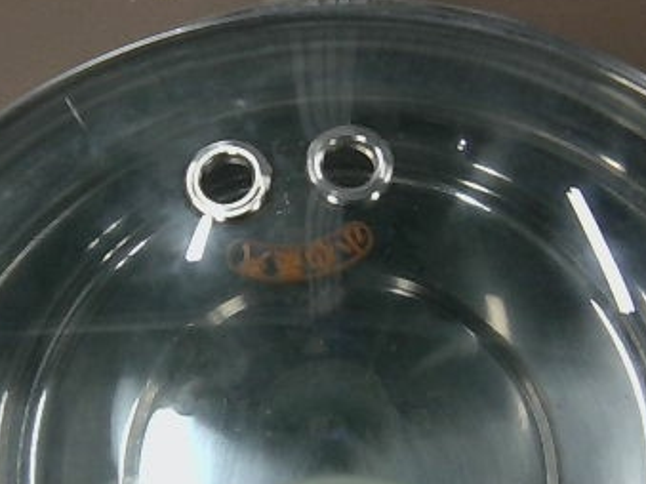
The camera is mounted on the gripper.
**Question:** Can you measure point (40, 229) to point (258, 103)? Use cm. Format: JSON
**Answer:** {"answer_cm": 5.9}

**Question:** Point (229, 248) is how far from the camera? Use cm. Format: JSON
**Answer:** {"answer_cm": 24.4}

**Question:** In this picture, how far from the camera is point (6, 159)? Use cm. Format: JSON
**Answer:** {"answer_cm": 18.9}

**Question:** i need the depth for point (340, 189)
Use cm. Format: JSON
**Answer:** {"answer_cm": 23.4}

**Question:** I'd like the distance from the camera to point (517, 35). Use cm. Format: JSON
**Answer:** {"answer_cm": 18.9}

**Question:** What's the distance from my viewpoint to point (366, 82)? Use cm. Format: JSON
**Answer:** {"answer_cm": 20.4}

